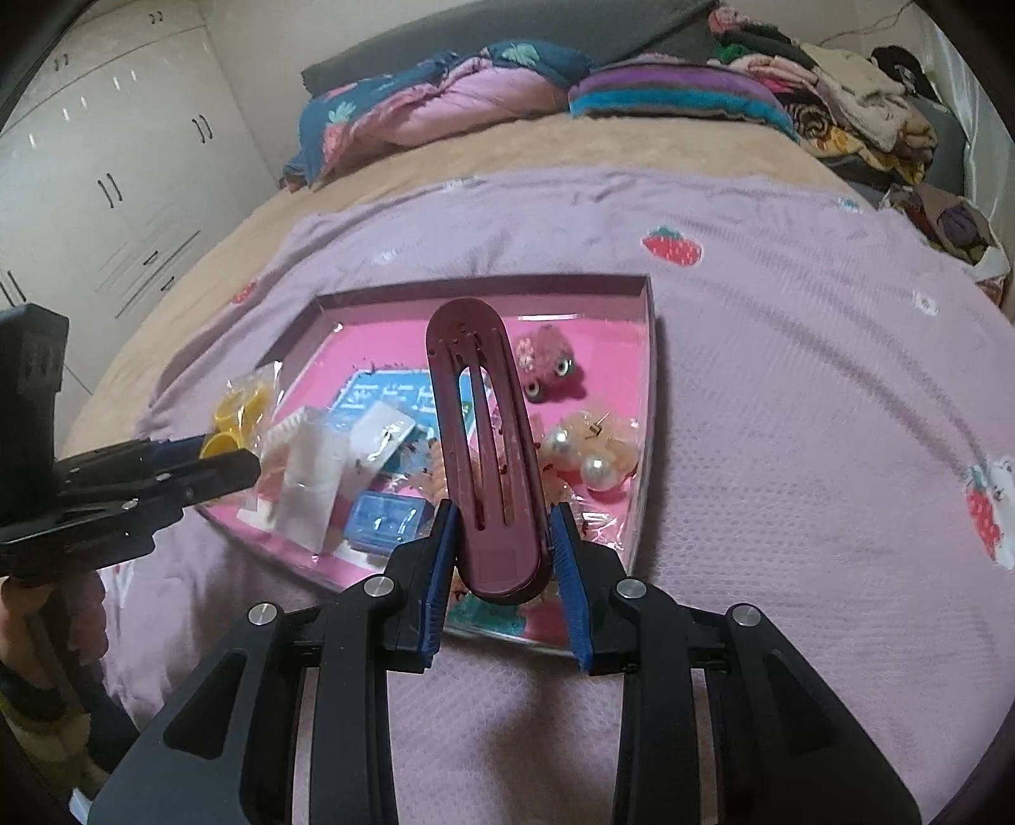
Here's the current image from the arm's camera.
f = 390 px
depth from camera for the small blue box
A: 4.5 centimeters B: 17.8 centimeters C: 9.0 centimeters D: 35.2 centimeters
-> B
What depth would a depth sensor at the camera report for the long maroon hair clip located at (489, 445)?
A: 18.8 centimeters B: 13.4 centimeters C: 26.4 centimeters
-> B
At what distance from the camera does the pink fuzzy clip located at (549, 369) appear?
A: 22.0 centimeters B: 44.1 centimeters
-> A
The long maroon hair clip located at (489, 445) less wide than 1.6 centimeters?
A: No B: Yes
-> A
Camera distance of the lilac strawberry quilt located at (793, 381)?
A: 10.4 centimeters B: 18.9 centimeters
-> B
